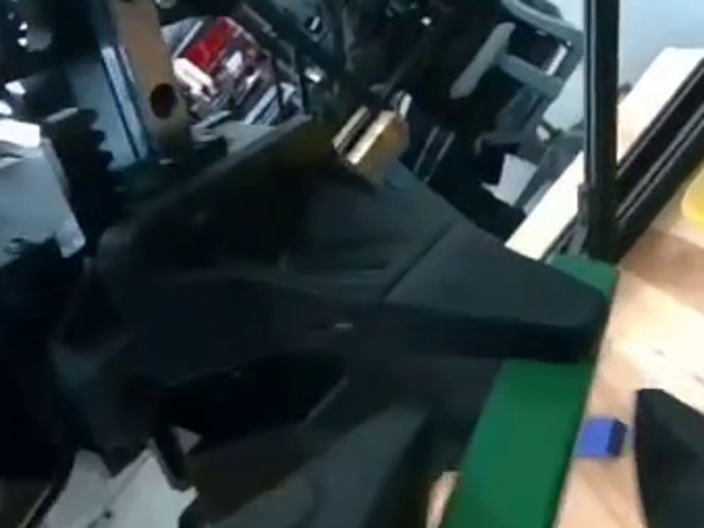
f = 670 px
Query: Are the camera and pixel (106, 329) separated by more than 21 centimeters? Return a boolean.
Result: False
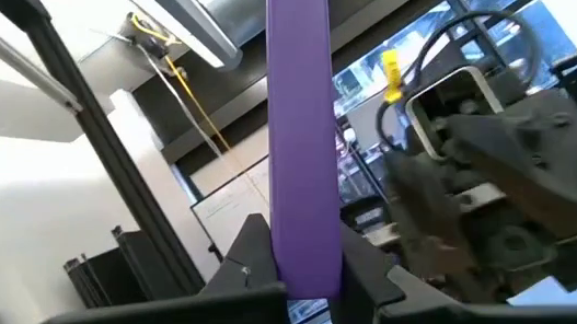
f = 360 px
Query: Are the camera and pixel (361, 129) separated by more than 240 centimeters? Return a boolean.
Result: True
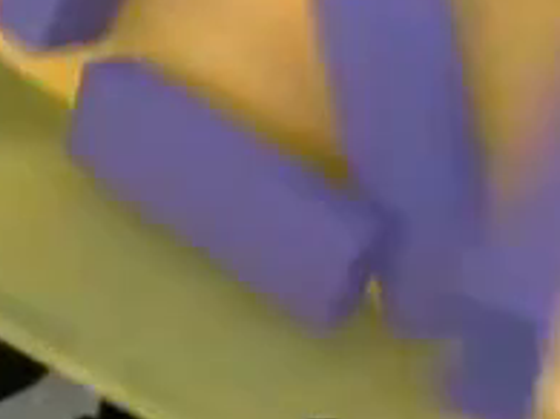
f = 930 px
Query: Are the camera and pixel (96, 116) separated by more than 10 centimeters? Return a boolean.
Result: True
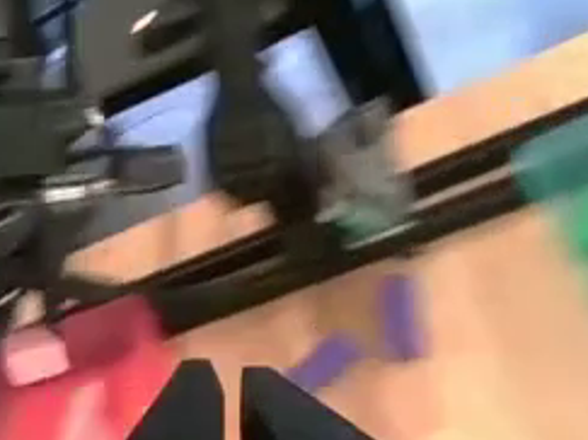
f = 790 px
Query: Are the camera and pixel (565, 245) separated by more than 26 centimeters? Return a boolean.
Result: True
